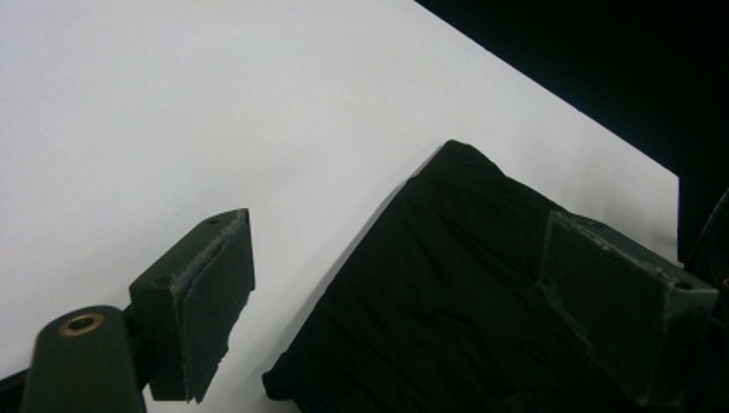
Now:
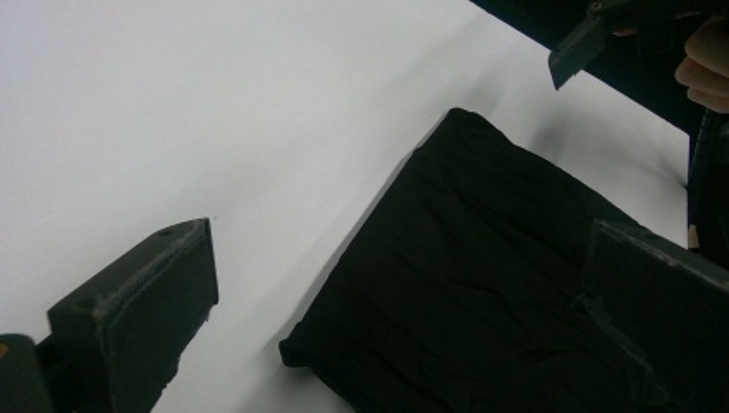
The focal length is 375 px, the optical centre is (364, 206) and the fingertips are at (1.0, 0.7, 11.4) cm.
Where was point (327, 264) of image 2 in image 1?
[313, 292]
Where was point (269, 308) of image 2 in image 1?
[253, 337]
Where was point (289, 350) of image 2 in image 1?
[273, 382]
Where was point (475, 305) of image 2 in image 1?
[458, 338]
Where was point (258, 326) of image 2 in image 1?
[243, 355]
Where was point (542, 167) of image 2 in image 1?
[530, 197]
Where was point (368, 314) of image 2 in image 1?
[354, 345]
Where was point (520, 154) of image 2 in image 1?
[509, 184]
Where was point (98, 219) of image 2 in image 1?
[90, 238]
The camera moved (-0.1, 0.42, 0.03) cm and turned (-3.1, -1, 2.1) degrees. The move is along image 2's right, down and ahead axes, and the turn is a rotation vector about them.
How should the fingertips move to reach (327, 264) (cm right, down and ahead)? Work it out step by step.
In image 1: (313, 292)
Lens distortion: small
With the camera's turn undone = (313, 292) rotated by (3.1, 1, -2.1) degrees = (323, 272)
Disparity in y = 272 - 264 = 8 px, too small to triangulate
Depth ≈ 18.0 cm
Right of the camera = (x - centre x) * depth / focal length = (327 - 364) * 18.0 / 375 = -1.8 cm
Down from the camera = (y - centre y) * depth / focal length = (264 - 206) * 18.0 / 375 = 2.8 cm
Offset = (right, down, depth) - fingertips = (-1.8, 2.8, 18.0) - (1.0, 0.7, 11.4) = (-2.8, 2.1, 6.6) cm
Between the fingers? no
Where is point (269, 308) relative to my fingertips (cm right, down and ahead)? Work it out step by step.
In image 1: (253, 337)
Lens distortion: small
With the camera's turn undone = (253, 337) rotated by (3.1, 1, -2.1) degrees = (266, 318)
Disparity in y = 318 - 308 = 10 px
Pixels from centre = 318 - 206 = 112 px
Depth = (focal length * move down - pixels from centre * move ahead) / disparity = (375 * 0.42 - 112 * 0.03) / 10 = (157.5 - 3.36) / 10 = 154.14 / 10 = 15.4 cm
Right of the camera = (x - centre x) * depth / focal length = (269 - 364) * 15.4 / 375 = -3.9 cm
Down from the camera = (y - centre y) * depth / focal length = (308 - 206) * 15.4 / 375 = 4.2 cm
Offset = (right, down, depth) - fingertips = (-3.9, 4.2, 15.4) - (1.0, 0.7, 11.4) = (-4.9, 3.5, 4.0) cm
Between the fingers? no
